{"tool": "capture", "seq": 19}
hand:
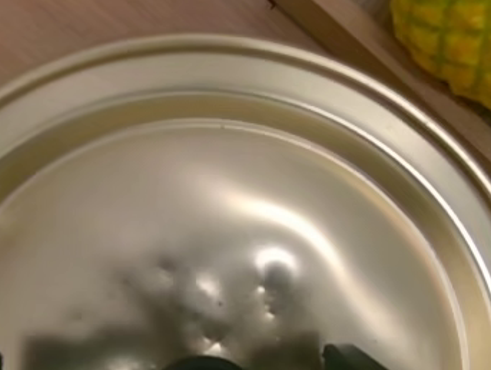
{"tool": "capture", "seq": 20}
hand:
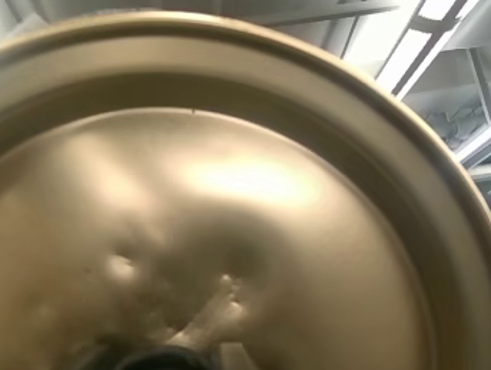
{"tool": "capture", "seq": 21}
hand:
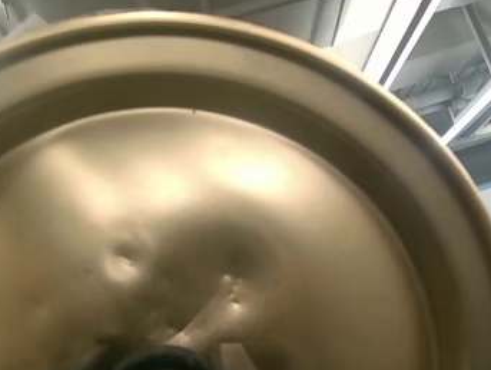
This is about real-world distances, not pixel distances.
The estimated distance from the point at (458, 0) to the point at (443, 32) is twenty-five inches.
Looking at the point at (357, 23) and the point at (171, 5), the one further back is the point at (357, 23).
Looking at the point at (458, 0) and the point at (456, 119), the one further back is the point at (456, 119).
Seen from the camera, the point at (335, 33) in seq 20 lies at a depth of ninety-eight inches.
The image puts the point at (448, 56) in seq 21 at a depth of one hundred forty-two inches.
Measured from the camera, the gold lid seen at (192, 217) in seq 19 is five inches away.
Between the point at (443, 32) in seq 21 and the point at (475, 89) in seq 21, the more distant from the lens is the point at (475, 89) in seq 21.
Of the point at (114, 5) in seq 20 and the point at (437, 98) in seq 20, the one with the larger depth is the point at (437, 98) in seq 20.
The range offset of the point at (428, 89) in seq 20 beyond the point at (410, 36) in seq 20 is forty-five inches.
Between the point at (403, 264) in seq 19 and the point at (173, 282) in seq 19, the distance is two inches.
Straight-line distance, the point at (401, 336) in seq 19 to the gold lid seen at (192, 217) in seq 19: two inches.
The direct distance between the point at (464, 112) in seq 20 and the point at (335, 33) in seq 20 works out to seventy-two inches.
